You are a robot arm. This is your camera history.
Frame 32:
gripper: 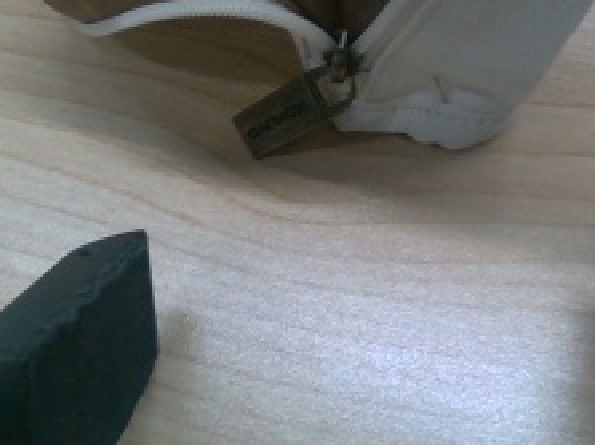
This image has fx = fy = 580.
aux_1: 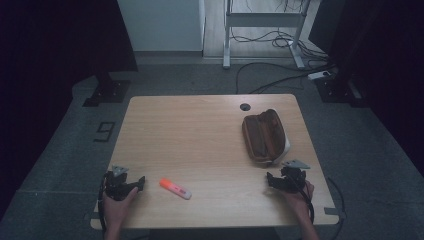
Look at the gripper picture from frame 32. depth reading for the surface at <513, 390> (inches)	4
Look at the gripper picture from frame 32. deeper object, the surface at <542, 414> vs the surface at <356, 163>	surface at <356, 163>
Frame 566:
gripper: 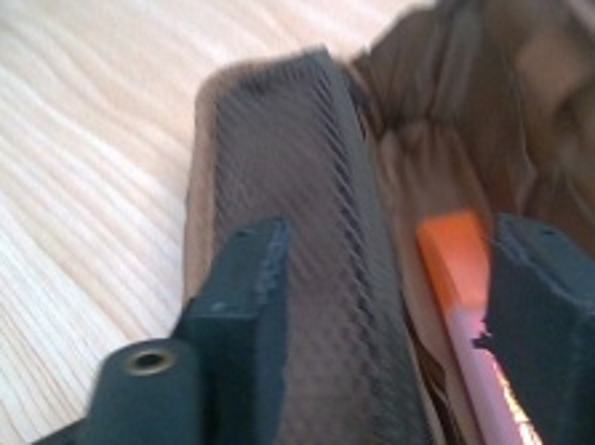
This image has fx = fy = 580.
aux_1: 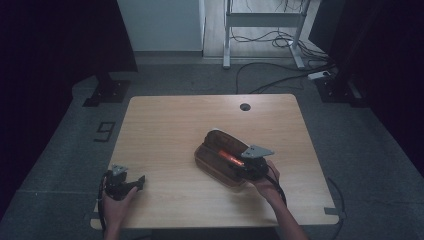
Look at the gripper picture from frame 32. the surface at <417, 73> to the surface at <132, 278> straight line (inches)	2
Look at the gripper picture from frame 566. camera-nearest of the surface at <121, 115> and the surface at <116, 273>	surface at <116, 273>
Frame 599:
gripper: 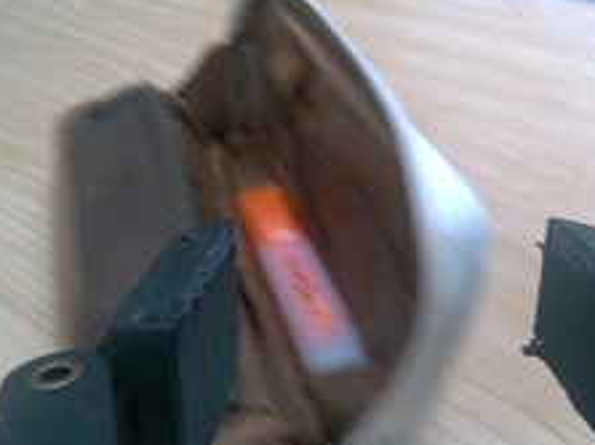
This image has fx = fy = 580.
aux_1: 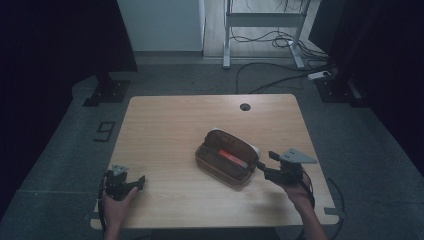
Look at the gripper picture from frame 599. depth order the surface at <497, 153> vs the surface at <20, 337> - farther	surface at <497, 153>
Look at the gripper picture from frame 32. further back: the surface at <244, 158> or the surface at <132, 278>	surface at <244, 158>
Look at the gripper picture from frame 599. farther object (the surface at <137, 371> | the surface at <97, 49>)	surface at <97, 49>
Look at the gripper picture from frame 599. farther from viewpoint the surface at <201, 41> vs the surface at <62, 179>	surface at <201, 41>
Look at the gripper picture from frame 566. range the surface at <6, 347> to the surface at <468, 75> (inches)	8
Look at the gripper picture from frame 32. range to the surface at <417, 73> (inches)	4
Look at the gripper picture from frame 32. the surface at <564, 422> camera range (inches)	4
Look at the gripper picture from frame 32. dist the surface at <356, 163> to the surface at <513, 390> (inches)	2
